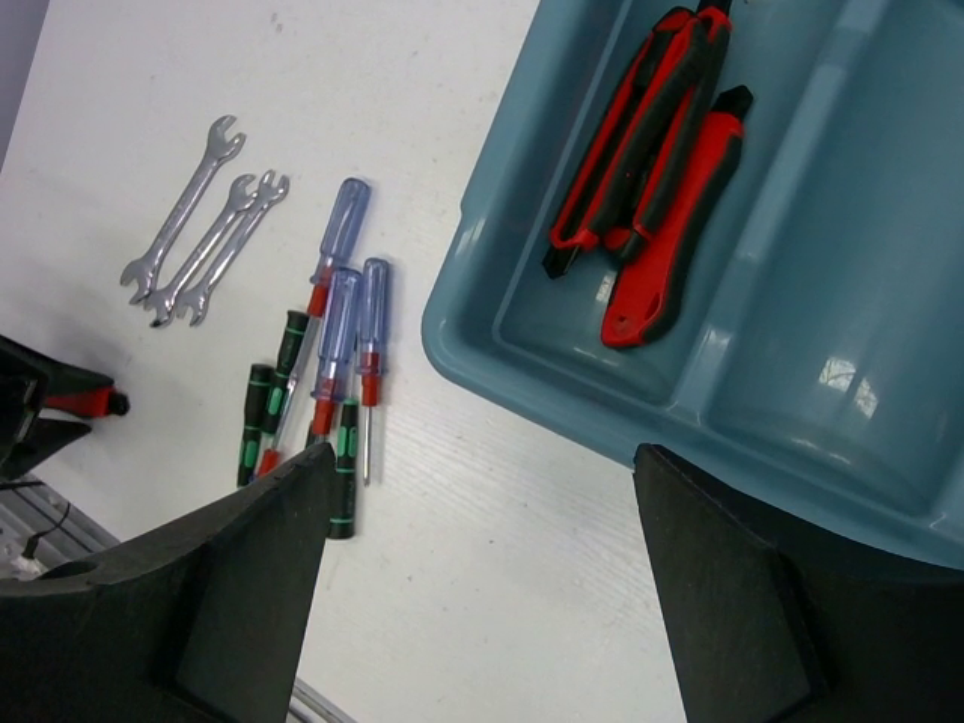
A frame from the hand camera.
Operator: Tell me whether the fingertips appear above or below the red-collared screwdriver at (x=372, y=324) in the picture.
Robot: below
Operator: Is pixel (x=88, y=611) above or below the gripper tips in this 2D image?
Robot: below
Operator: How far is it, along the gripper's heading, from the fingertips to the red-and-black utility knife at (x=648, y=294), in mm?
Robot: 165
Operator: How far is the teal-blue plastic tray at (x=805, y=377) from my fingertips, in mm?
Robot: 237
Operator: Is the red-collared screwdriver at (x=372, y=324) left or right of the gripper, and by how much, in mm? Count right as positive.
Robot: -77
